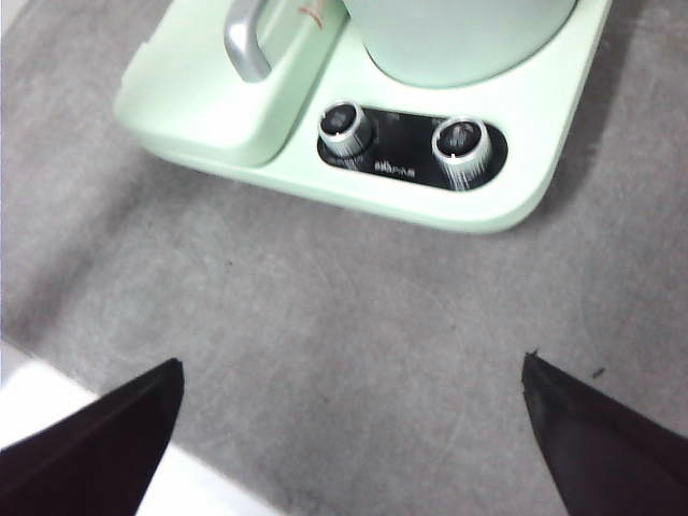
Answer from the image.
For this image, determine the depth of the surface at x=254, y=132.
roughly 34.1 cm
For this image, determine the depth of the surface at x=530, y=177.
roughly 28.2 cm
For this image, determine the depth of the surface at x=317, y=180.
roughly 34.0 cm
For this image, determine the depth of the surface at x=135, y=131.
roughly 39.5 cm
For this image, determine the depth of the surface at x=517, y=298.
roughly 31.3 cm
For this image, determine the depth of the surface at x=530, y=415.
roughly 11.7 cm
